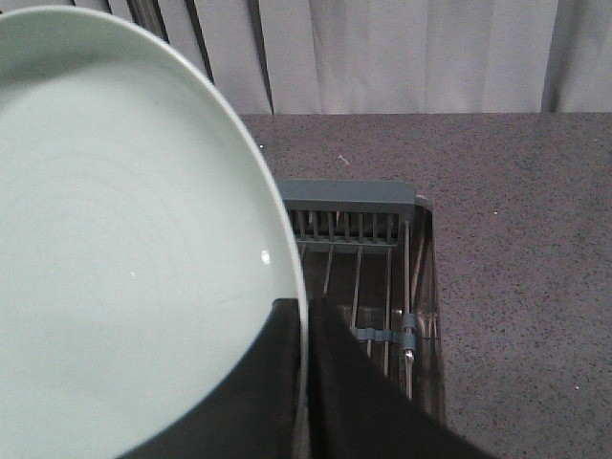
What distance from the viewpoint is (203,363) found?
145 millimetres

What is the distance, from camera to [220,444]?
0.06 meters

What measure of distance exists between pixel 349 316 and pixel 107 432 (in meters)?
0.33

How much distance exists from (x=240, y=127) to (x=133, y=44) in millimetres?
43

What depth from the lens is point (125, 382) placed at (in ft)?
0.50

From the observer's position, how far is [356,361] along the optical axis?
0.284 feet

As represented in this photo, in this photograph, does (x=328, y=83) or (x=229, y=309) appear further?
(x=328, y=83)

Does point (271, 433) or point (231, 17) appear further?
point (231, 17)

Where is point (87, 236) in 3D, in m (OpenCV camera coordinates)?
(-0.072, 0.006, 0.159)

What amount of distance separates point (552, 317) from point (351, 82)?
390 mm

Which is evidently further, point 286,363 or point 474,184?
point 474,184

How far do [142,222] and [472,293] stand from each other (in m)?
0.35

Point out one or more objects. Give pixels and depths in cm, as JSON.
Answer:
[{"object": "drying rack", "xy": [359, 245], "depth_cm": 57.7}, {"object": "plate", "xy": [124, 267], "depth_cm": 15.5}]

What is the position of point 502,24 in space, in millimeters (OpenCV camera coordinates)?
(230, -226, 559)

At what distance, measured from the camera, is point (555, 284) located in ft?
1.40

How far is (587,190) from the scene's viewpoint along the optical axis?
0.51 metres

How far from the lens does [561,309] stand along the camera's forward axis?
40.7 cm

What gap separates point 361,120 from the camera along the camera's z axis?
0.66m
